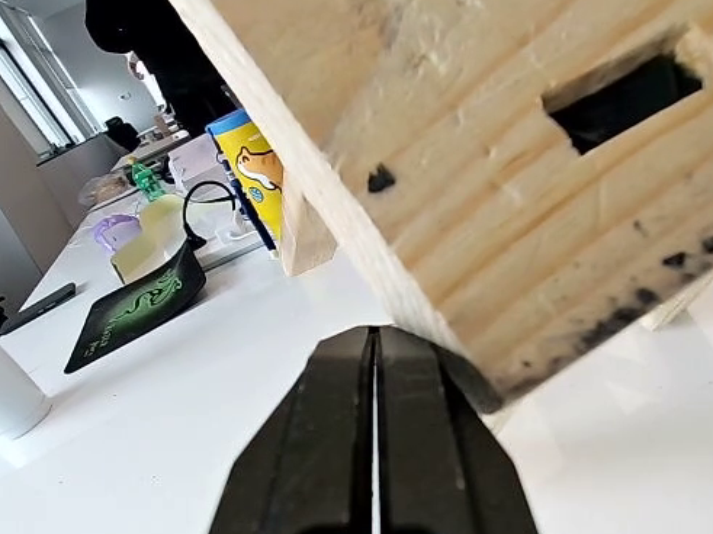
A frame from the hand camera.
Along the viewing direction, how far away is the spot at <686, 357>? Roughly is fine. approximately 27 centimetres
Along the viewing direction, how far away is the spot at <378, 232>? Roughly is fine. approximately 8 centimetres
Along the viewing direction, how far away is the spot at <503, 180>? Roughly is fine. approximately 7 centimetres
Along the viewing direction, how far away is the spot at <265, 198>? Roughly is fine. approximately 59 centimetres
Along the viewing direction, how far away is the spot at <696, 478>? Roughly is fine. approximately 20 centimetres
